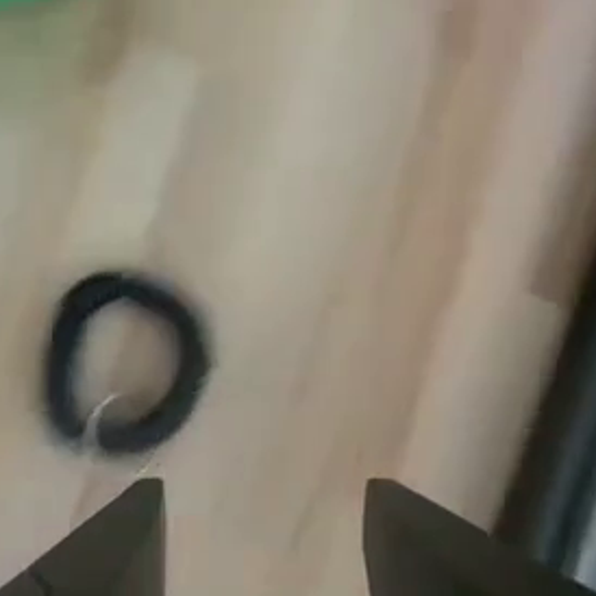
The black spring keychain lies at roughly 19.8 cm from the camera.
The width across the black spring keychain works out to 4.3 cm.
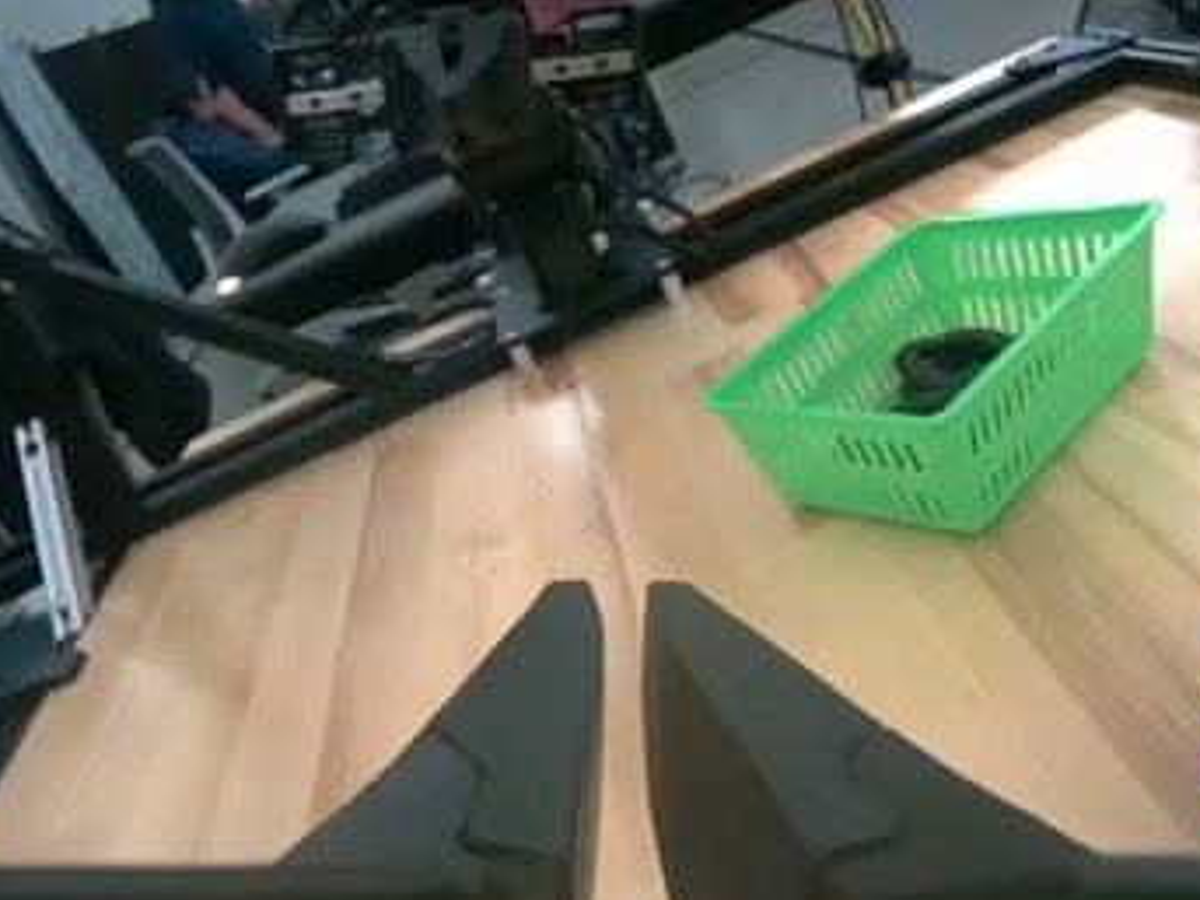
The green basket lies at roughly 40.1 cm from the camera.
The width across the green basket works out to 17.3 cm.
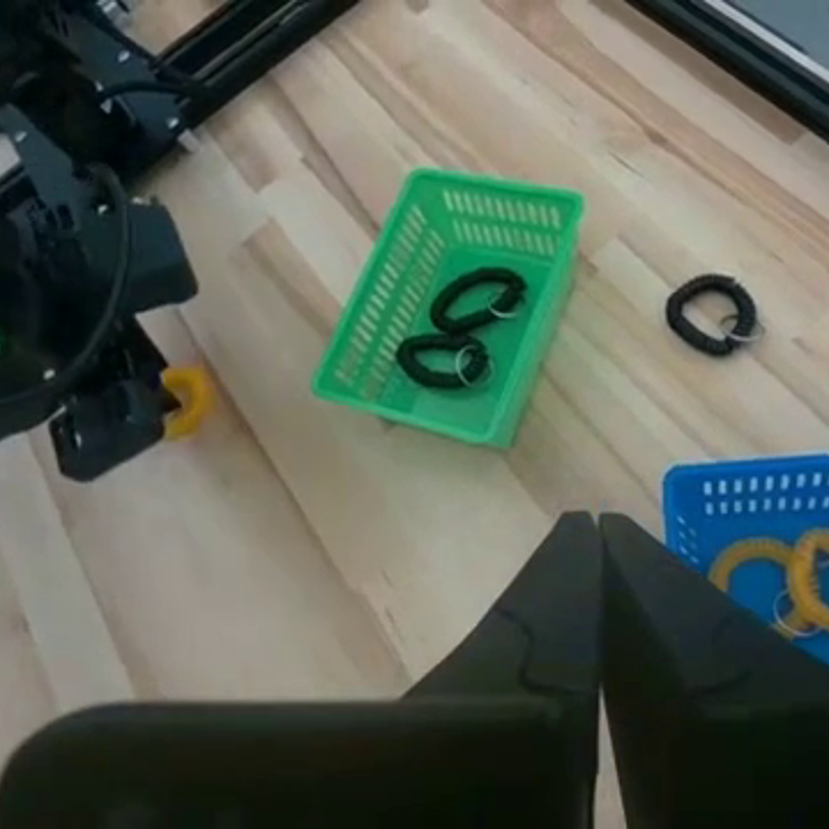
The black keychain seen at 712,284 lies at roughly 43.2 cm from the camera.
The width across the black keychain seen at 712,284 works out to 4.4 cm.
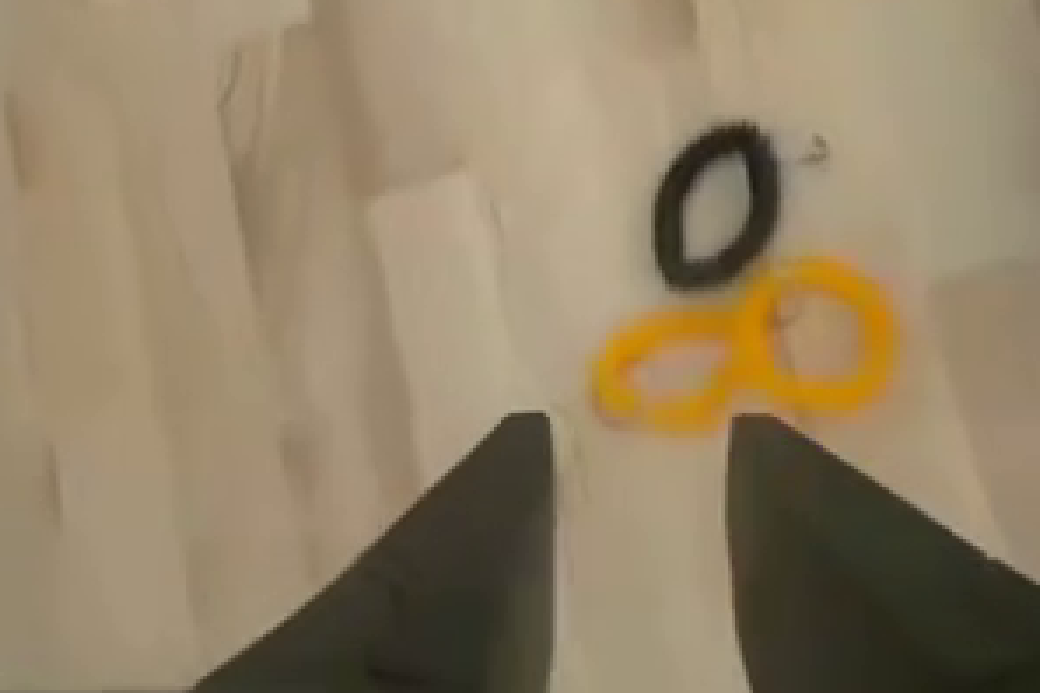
The orange coiled keychain seen at 740,327 lies at roughly 38.7 cm from the camera.
